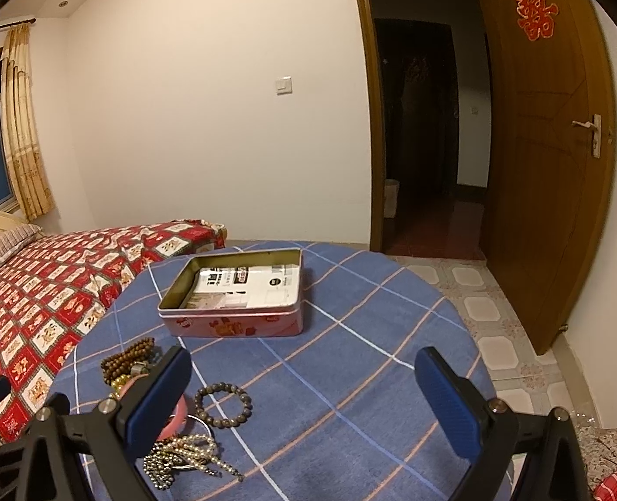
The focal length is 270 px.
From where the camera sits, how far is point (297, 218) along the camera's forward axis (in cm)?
161.9

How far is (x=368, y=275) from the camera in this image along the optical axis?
41.8cm

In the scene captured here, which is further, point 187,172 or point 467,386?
point 187,172

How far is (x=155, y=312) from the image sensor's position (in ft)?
1.241

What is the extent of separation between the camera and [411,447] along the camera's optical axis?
17.5cm

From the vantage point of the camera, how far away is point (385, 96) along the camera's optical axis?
2.471 m

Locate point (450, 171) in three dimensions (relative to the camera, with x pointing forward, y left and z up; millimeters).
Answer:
(2720, -1647, 949)

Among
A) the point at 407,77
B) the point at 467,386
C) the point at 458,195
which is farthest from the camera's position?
the point at 458,195

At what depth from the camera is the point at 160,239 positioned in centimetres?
65.2

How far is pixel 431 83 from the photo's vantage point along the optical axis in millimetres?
2285

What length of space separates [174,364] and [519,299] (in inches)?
59.17

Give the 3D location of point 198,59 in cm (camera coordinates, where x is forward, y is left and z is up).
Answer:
(120.3, 64.0, 116.9)

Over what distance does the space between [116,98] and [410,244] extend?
7.897 ft

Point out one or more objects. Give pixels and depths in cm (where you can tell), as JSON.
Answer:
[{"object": "tiled floor", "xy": [505, 324], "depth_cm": 100.9}, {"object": "grey bead bracelet", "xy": [224, 405]}, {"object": "open wooden door", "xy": [544, 158]}]

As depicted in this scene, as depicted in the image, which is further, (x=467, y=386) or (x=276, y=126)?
(x=276, y=126)

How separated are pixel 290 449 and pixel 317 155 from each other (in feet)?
4.620

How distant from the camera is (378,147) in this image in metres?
1.331

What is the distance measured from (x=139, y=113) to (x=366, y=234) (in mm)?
1743
